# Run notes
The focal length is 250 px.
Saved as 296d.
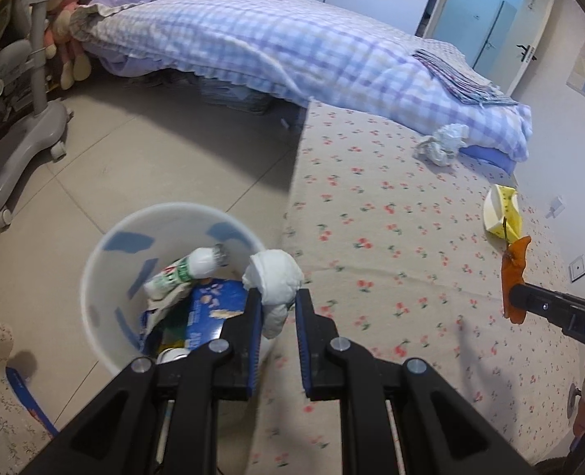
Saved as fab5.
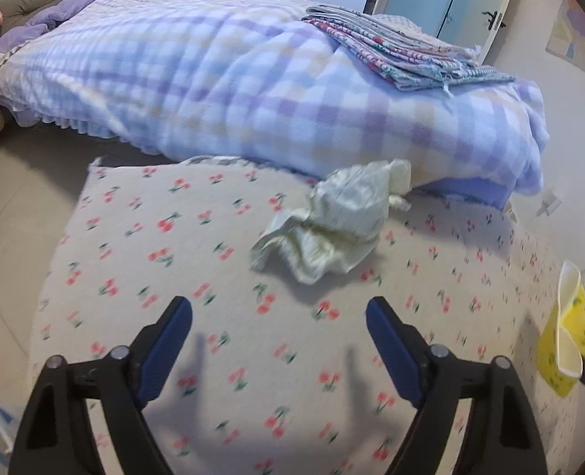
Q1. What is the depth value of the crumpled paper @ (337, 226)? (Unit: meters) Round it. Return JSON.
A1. {"result_m": 0.15}

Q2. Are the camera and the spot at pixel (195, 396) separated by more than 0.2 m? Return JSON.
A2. {"result": false}

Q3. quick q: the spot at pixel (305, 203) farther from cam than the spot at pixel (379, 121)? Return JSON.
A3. {"result": true}

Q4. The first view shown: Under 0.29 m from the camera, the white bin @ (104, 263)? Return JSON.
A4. {"result": true}

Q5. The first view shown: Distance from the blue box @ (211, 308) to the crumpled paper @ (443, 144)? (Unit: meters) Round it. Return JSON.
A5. {"result_m": 0.40}

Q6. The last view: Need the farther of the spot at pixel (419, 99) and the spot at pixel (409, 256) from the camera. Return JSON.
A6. {"result": "spot at pixel (409, 256)"}

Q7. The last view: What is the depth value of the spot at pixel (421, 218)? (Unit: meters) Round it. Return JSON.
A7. {"result_m": 0.22}

